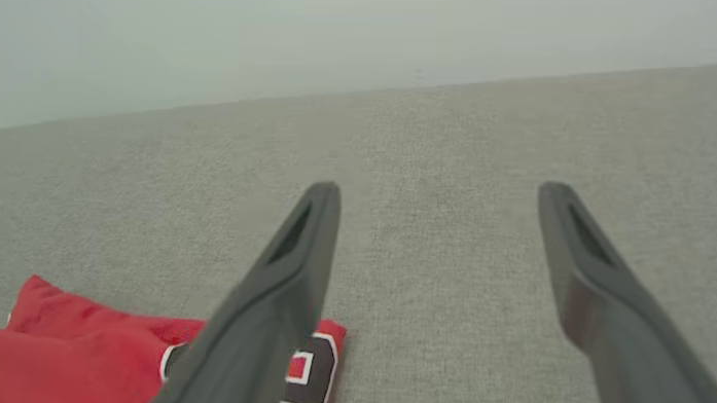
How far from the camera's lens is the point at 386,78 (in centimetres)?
68.8

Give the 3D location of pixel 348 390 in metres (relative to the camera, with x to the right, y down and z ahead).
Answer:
(-0.004, 0.092, 0.254)

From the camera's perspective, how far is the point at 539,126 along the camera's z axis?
39.2 centimetres

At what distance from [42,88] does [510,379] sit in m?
0.880

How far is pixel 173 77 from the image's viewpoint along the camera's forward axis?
77.4 centimetres

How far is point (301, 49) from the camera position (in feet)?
2.275

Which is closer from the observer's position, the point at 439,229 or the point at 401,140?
the point at 439,229

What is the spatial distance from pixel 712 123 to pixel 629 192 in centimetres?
11.7

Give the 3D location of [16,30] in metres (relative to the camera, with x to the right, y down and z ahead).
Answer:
(-0.503, -0.255, 0.796)

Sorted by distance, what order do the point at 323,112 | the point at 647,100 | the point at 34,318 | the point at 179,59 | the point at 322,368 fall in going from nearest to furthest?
the point at 322,368 → the point at 34,318 → the point at 647,100 → the point at 323,112 → the point at 179,59

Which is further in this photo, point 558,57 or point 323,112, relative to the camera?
point 558,57

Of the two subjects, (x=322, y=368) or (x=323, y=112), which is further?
(x=323, y=112)

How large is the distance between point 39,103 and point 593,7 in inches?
33.68

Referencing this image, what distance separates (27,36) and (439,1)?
62.0 cm

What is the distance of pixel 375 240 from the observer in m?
0.326

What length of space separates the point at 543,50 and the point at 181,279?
49.7 centimetres

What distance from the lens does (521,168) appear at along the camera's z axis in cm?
35.2

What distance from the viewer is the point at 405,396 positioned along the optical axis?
0.800 feet

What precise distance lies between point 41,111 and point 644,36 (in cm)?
92.1

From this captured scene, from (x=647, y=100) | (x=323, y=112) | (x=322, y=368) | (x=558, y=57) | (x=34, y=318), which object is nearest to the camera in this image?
(x=322, y=368)

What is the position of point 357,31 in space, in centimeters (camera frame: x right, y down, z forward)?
(-0.1, -22.4, 65.6)

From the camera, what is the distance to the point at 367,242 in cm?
32.6

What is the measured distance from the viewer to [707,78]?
40.1 cm
